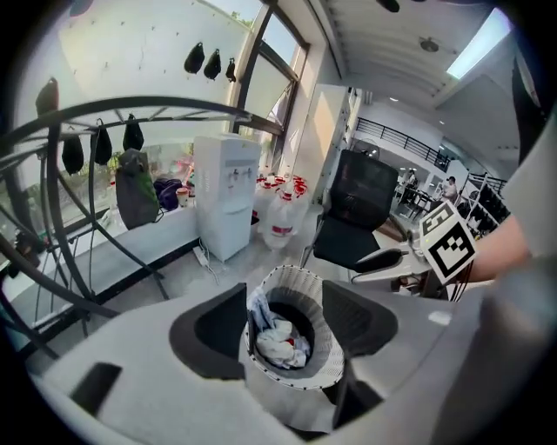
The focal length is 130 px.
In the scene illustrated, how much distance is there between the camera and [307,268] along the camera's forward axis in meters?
1.104

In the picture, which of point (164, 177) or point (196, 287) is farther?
point (164, 177)

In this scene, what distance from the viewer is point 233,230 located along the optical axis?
2.860 ft

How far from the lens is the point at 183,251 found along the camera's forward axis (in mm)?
850

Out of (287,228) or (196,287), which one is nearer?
(196,287)

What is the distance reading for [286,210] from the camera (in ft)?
3.353

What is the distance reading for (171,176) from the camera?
91.8cm

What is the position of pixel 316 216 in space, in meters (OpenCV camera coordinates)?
(0.523, -0.054, 1.939)

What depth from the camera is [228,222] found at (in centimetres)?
79.1

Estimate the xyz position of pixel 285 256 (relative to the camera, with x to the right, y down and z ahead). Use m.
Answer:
(0.038, 0.326, 1.143)

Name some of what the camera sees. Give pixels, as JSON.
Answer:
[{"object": "clothes", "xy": [277, 343]}, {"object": "basket", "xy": [329, 348]}]

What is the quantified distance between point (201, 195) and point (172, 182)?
0.327 meters

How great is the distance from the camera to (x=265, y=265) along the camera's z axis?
100.4cm

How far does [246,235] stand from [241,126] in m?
1.188

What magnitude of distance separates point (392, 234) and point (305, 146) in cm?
214.8

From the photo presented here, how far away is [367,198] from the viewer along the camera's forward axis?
851mm

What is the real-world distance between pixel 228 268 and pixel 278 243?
465 mm

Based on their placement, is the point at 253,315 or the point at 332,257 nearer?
the point at 253,315
